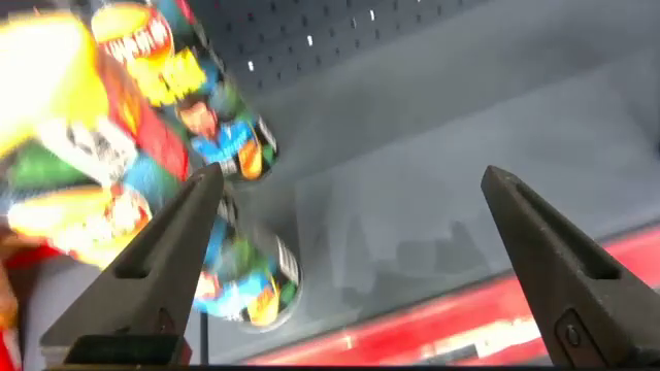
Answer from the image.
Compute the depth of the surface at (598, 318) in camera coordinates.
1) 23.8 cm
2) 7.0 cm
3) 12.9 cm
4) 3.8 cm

2

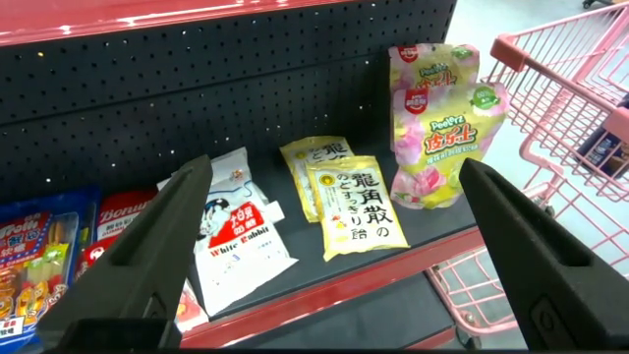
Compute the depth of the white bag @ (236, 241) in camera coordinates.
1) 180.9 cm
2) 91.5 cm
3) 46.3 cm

3

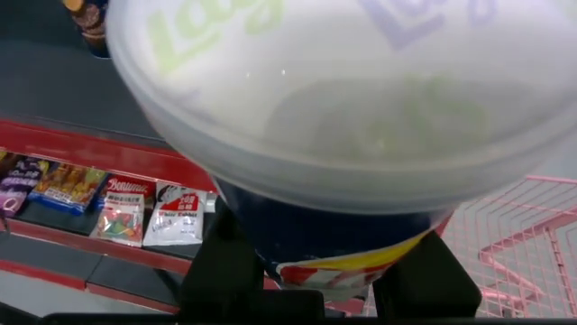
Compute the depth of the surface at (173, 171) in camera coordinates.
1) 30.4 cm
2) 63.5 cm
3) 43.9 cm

1

